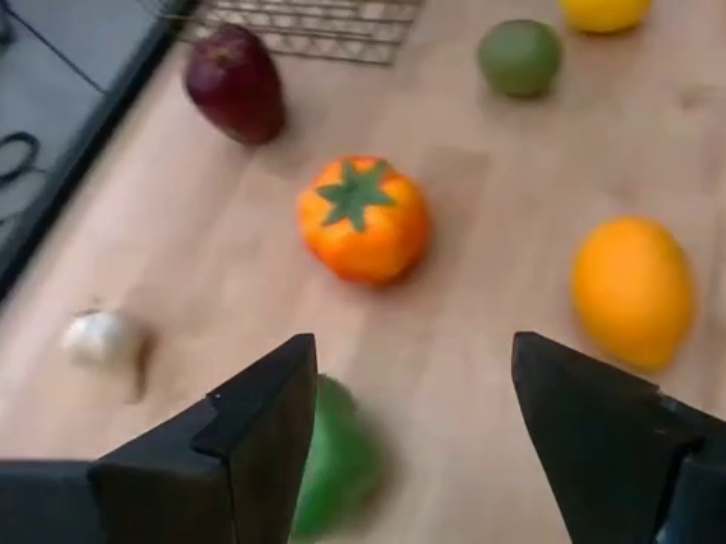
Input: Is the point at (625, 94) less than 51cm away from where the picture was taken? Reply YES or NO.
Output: YES
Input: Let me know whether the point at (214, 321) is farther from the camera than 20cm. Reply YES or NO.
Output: YES
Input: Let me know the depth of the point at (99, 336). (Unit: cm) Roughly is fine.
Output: 31cm
